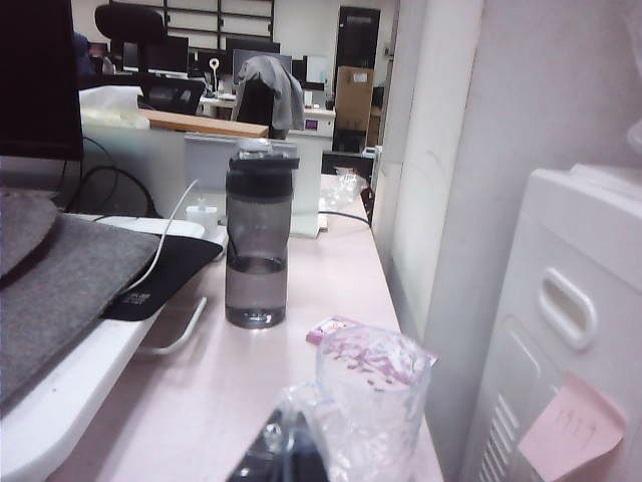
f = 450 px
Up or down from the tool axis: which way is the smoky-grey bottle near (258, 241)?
Down
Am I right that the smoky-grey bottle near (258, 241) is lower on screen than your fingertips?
No
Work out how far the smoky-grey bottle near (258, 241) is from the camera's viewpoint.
0.487 m
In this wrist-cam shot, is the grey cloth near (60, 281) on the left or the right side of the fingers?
Left
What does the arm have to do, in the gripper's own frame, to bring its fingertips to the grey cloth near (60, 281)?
0.234 m to the left, 0.151 m down and 0.275 m forward
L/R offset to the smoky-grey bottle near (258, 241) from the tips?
0.071 m to the left
